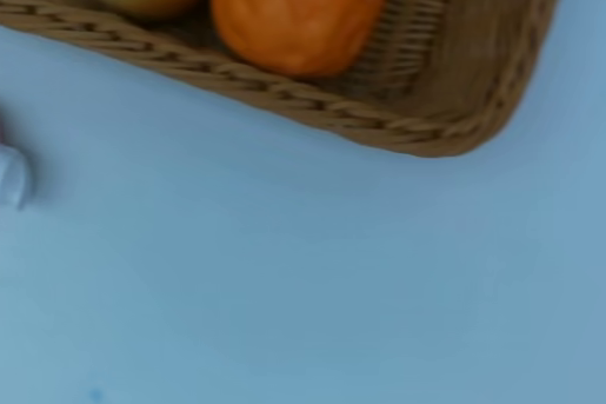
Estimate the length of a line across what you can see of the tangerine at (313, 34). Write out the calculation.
Actual size ≈ 6.2 cm
Edge pixels: (219, 34), (370, 34)
Apparent size = 370 − 219 = 151 px
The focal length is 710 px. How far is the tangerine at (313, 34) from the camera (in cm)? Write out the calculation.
Depth = focal length × actual size / apparent size = 710 × 6.2 / 151 = 29.2 cm
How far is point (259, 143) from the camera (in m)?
0.362
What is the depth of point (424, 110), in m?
0.331
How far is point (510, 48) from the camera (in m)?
0.302
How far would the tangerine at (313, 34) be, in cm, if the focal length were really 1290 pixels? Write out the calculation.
Depth = focal length × actual size / apparent size = 1290 × 6.2 / 151 = 53.0 cm
